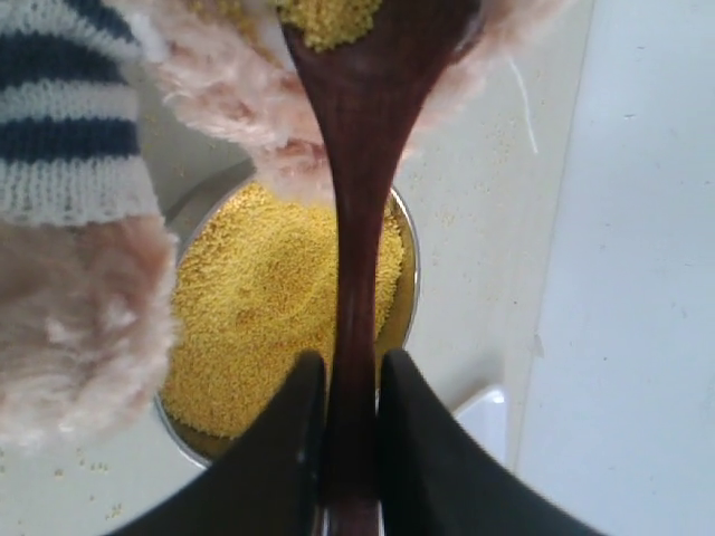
What's the camera's distance to point column 637, row 69 in centimeters?
Answer:
44 cm
From the camera's viewpoint, is point column 79, row 158 closer in than the steel bowl at column 184, row 212? (yes/no)
Answer:
Yes
Let me know the depth of the wooden spoon at column 362, row 168. Report lengths in centimeters.
Answer:
10 cm
Given point column 650, row 266 and point column 83, row 214, return the one closer to the camera.
Answer:
Point column 83, row 214
